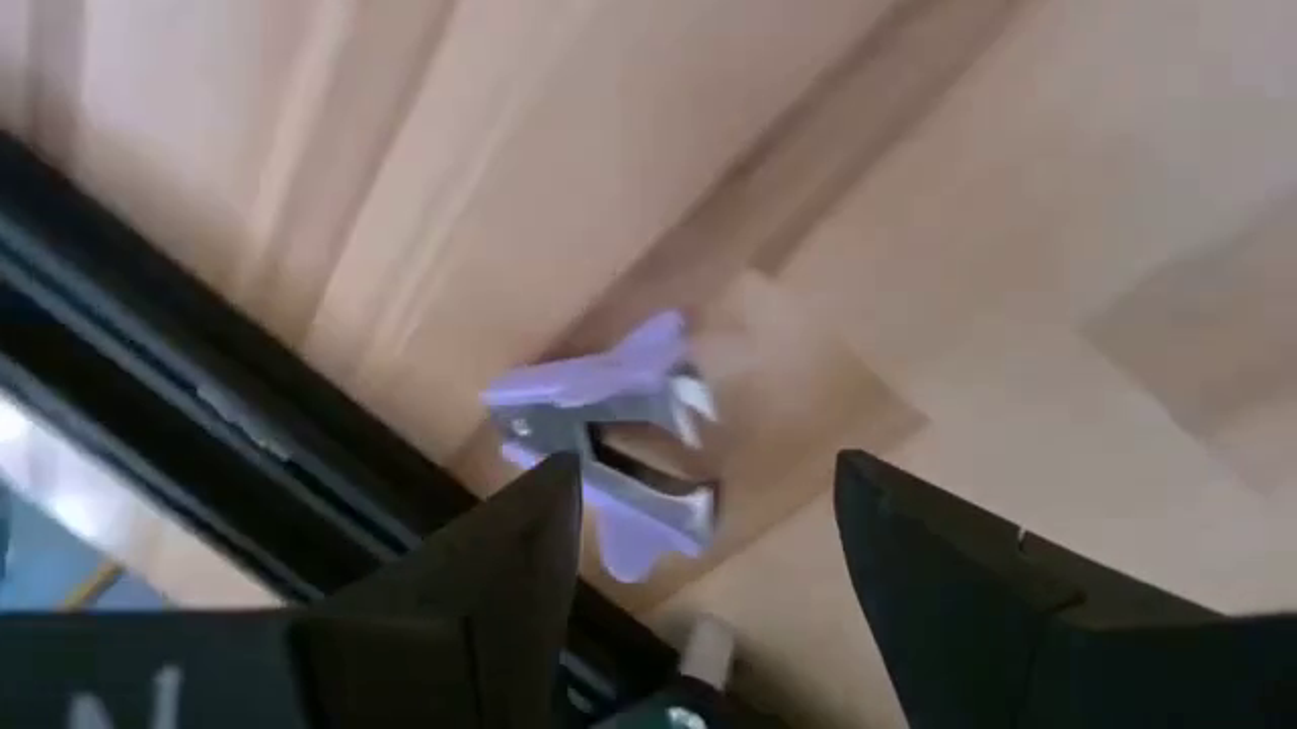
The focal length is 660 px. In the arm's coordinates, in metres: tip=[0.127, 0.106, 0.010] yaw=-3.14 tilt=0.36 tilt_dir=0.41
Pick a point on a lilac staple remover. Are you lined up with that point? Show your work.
Lilac staple remover: pixel (633, 383)
Going straight down, the gripper lands at: (749, 406)
Gap right in the picture ~ -0.022 m
Gap up in the picture ~ 0.006 m
Picture right, in the arm's axes = (cos(yaw), sin(yaw)) = (cos(-3.14), sin(-3.14)) = (-1.000, -0.002)
Picture up, in the arm's axes = (-sin(yaw), cos(yaw)) = (0.002, -1.000)
Move = gap right * picture right + gap up * picture up = -0.022 * (-1.000, -0.002) + 0.006 * (0.002, -1.000) = (0.022, -0.006) m
Goal = tip + move = (0.127, 0.106) + (0.022, -0.006) = (0.149, 0.100) m
Distance to move = sqrt(0.022**2 + (-0.006)**2) = 0.023 m
Lined up (within 0.02 m)? 0.023 >= 0.02, so no
